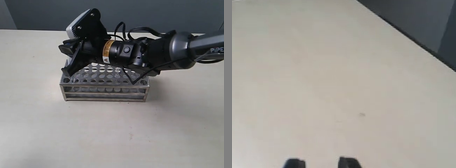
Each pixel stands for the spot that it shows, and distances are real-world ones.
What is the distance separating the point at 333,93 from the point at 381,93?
68mm

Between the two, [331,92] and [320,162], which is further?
[331,92]

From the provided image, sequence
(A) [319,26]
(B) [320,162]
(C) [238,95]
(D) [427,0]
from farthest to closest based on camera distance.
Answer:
1. (D) [427,0]
2. (A) [319,26]
3. (C) [238,95]
4. (B) [320,162]

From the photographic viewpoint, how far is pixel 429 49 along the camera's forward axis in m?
1.034

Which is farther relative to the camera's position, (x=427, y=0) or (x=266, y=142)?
(x=427, y=0)

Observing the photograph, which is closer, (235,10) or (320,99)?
(320,99)

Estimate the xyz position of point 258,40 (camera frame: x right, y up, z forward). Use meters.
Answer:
(-0.141, 0.071, 0.564)

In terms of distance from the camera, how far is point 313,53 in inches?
21.80

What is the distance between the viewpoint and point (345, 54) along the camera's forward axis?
56.1 centimetres

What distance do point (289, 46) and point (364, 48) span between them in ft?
0.413

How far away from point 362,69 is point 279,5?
0.860ft

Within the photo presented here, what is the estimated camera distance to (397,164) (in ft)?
1.241

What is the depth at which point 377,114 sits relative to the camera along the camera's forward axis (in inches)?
17.47

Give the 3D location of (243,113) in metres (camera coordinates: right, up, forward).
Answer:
(-0.122, -0.036, 0.414)

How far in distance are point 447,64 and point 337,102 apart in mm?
621

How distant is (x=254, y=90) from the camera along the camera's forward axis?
455mm

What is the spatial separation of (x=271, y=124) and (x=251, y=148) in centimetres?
4.3

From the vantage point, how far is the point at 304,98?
45.2 cm

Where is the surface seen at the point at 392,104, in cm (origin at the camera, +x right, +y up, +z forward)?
(6.4, -2.7, 46.6)

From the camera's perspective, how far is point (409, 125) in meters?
0.435

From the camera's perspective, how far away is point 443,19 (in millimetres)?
1005

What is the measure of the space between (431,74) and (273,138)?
0.274 metres

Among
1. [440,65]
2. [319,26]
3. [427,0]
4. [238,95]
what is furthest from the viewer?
[427,0]
